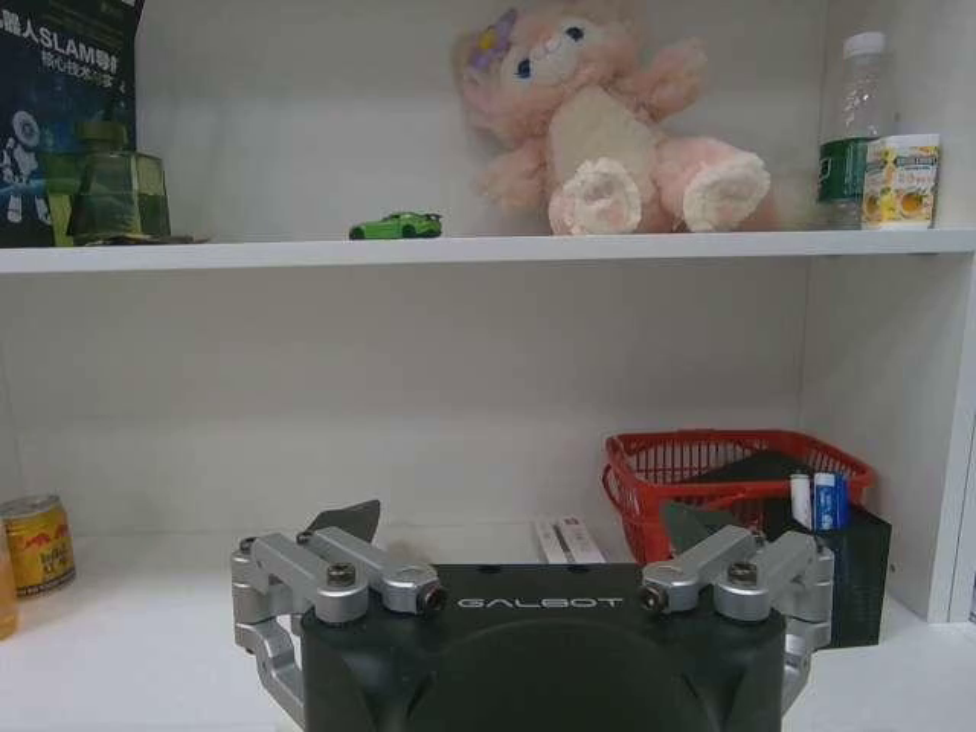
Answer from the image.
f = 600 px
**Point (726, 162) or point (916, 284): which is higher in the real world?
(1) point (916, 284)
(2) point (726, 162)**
2

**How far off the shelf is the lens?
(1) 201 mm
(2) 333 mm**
2

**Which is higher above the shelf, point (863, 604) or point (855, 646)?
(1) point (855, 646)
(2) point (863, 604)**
2

